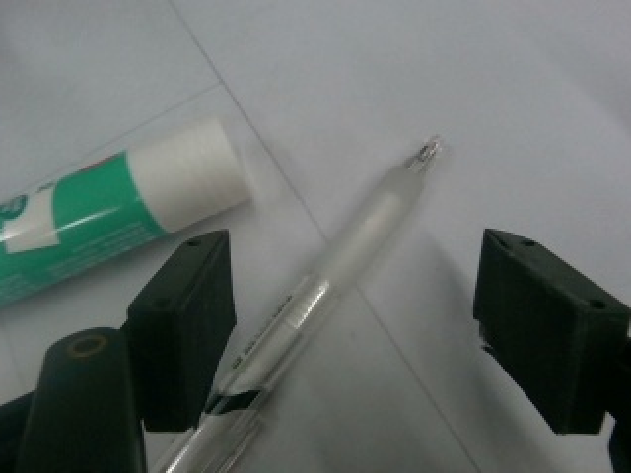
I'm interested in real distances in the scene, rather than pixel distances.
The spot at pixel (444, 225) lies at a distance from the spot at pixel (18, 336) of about 125 millimetres.
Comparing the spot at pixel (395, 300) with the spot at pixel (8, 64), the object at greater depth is the spot at pixel (8, 64).
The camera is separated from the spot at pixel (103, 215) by 105 millimetres.
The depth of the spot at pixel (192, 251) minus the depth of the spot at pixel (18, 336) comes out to -34 millimetres.
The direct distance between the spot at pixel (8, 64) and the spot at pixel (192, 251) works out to 129 millimetres.
